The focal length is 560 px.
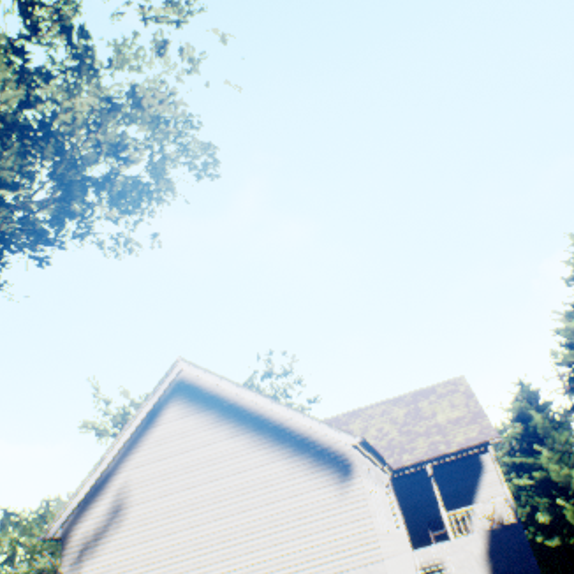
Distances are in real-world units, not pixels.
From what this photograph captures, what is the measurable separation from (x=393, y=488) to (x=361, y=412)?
6024mm

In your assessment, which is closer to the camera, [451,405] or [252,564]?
[252,564]

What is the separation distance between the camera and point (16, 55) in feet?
48.5

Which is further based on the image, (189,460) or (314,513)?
(189,460)

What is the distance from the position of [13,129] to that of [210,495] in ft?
41.6

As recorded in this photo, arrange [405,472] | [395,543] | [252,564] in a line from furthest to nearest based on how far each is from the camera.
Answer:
[405,472]
[395,543]
[252,564]

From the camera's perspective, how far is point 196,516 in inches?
742

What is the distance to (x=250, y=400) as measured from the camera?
1984 cm

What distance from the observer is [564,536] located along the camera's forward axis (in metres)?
34.4

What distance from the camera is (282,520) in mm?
18079

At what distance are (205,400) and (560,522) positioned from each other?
27504 mm

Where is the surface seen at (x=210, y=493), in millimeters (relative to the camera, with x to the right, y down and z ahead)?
(-2430, 6661, 19018)

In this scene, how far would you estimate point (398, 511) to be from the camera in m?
26.5

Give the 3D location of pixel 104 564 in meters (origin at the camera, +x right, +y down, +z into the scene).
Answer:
(-5.77, 8.82, 19.11)

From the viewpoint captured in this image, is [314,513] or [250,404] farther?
[250,404]

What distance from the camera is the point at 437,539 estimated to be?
1095 inches

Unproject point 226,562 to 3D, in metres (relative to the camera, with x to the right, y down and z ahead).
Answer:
(-1.80, 8.39, 18.08)

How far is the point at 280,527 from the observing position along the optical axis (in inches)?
709

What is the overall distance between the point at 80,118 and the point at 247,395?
10290 millimetres

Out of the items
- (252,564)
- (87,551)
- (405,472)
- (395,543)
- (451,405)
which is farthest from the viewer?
(451,405)

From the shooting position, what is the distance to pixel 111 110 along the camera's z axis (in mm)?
16311

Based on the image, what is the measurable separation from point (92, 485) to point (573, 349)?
1889 centimetres

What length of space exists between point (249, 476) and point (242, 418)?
188 cm
